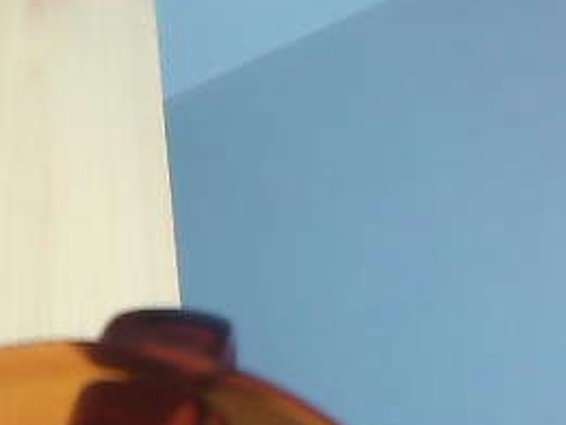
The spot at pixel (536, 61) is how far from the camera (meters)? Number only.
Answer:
2.056
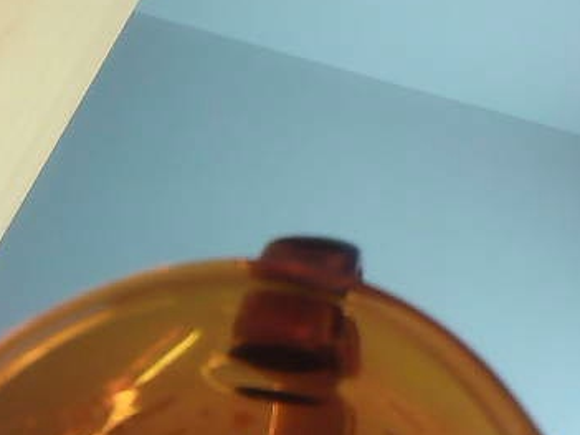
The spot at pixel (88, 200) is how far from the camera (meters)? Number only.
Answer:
1.972
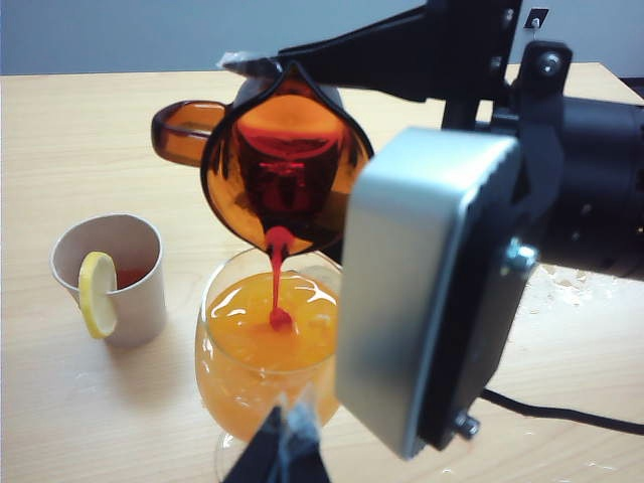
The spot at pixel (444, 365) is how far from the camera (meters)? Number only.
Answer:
0.089
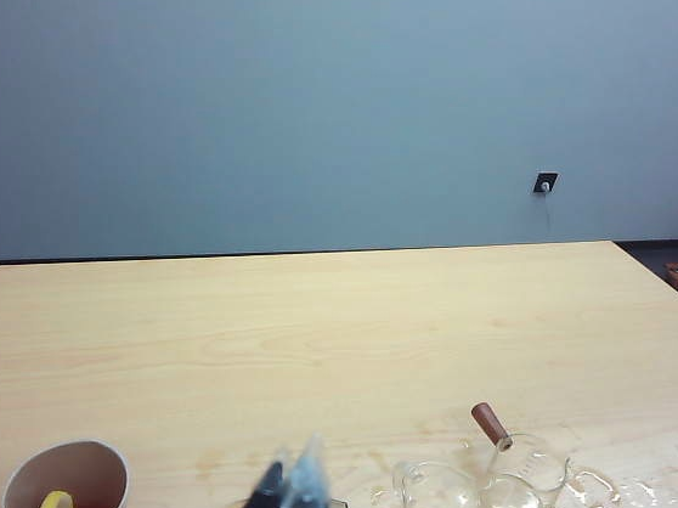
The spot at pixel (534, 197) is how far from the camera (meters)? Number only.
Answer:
2.396
